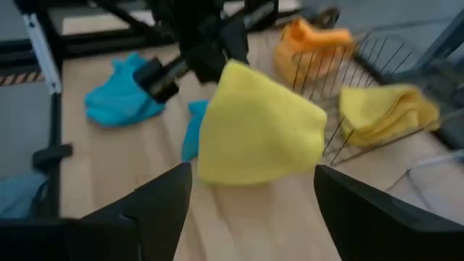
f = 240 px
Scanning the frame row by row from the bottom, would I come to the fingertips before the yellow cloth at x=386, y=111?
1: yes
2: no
1
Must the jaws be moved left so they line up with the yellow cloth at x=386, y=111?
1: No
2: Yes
1
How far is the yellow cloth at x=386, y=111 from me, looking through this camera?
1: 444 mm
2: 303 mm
1
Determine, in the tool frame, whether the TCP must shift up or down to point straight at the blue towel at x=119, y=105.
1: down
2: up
1
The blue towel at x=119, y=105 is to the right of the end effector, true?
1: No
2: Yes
1
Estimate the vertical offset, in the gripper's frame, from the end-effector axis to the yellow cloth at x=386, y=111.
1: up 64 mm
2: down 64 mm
2
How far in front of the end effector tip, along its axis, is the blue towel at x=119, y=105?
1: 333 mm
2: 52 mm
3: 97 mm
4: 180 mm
1
